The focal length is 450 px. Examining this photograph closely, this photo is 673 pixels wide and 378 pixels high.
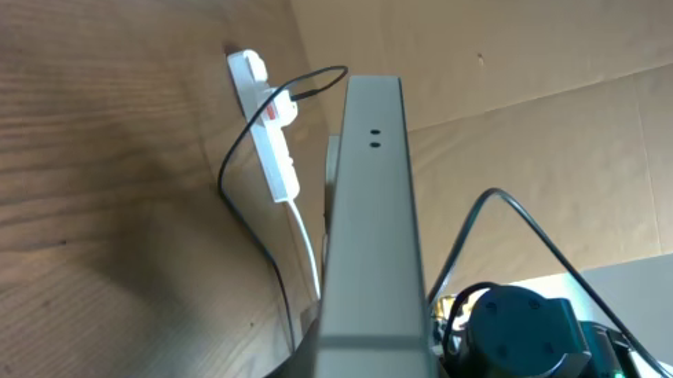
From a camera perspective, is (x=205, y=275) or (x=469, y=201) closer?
(x=205, y=275)

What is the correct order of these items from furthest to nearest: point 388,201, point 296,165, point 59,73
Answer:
point 296,165
point 59,73
point 388,201

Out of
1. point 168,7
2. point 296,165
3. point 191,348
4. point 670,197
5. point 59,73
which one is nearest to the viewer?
point 59,73

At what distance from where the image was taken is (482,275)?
1007mm

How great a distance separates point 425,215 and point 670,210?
525 mm

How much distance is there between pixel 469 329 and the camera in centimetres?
25.8

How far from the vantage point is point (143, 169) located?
0.384 metres

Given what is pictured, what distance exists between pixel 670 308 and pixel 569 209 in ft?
10.164

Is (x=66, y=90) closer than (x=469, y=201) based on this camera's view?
Yes

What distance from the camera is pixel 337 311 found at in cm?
7.5

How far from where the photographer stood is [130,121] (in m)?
0.382

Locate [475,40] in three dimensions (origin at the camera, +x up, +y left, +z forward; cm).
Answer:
(30.6, -28.7, 89.4)

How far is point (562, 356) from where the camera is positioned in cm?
24.5

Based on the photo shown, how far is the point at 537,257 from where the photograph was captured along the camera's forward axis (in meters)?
0.971

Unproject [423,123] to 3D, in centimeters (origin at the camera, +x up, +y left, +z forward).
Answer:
(14.4, -19.0, 96.0)

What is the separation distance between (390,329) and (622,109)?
1000 millimetres

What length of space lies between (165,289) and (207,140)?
7.06 inches

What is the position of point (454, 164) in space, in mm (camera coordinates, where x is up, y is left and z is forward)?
(54, -262, 966)

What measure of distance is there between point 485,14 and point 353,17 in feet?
0.893

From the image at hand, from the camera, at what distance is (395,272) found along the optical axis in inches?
3.18

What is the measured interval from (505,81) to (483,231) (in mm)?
332

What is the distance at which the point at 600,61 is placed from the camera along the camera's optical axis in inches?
33.52

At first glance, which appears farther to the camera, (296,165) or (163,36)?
(296,165)
